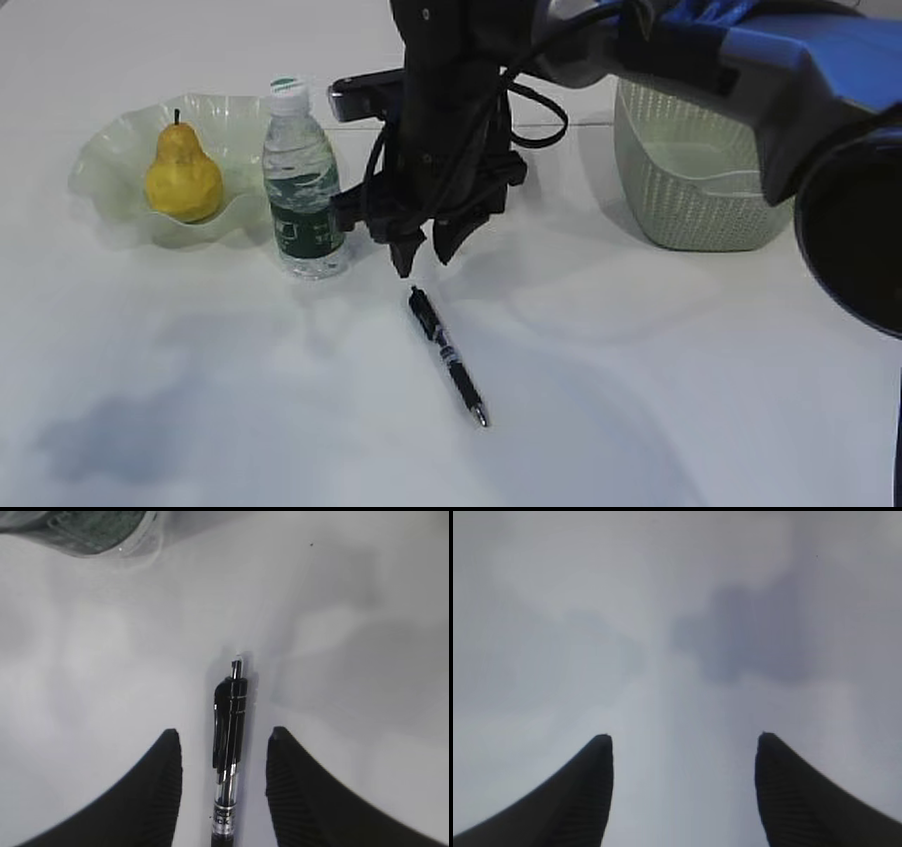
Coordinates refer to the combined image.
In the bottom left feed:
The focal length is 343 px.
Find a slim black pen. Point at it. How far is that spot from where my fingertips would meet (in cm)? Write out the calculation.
Where the fingertips would meet: pixel (222, 737), depth ≈ 12.1 cm
Slim black pen: pixel (230, 756), depth ≈ 17.3 cm
Ahead = object depth − fingertip depth = 17.3 − 12.1 = 5.2 cm
Right of the fingertips ≈ 0.4 cm
Down from the fingertips ≈ 2.0 cm
Distance = √(ahead² + right² + down²) = √(5.2² + 0.4² + 2.0²) = 5.6 cm
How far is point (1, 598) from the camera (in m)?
0.176
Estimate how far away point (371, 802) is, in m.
0.183
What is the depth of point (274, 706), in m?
0.177
